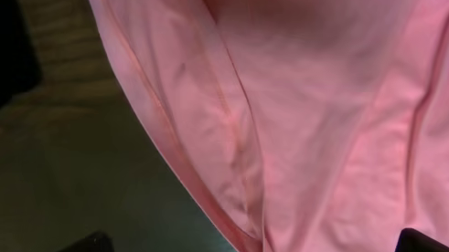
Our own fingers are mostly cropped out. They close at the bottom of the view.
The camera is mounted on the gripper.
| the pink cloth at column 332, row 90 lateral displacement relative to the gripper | 0.060 m to the right |
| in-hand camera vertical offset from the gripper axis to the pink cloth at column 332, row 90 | 0.011 m up |
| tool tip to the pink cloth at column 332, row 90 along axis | 0.134 m |
